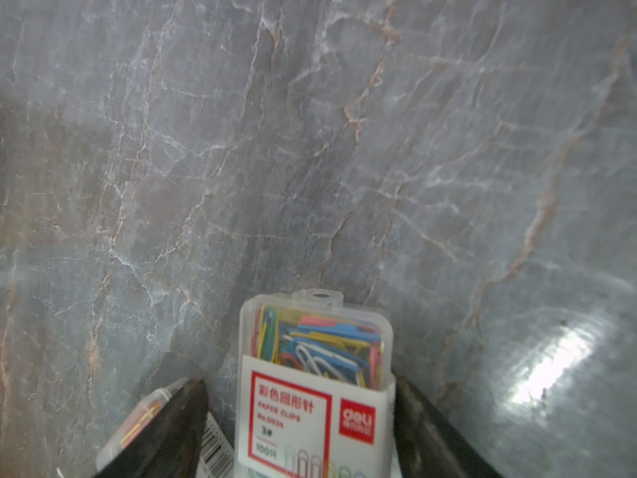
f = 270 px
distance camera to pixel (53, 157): 17 centimetres
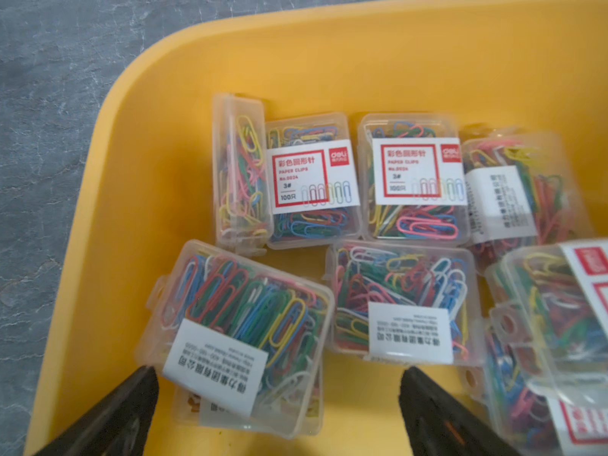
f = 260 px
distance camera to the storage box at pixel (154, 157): 11 centimetres
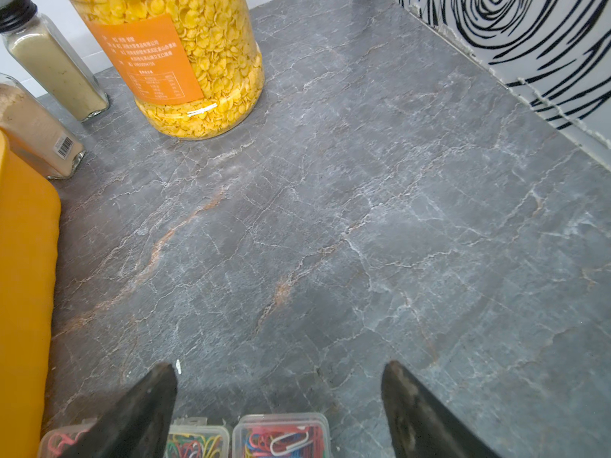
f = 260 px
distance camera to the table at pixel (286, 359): 17 centimetres
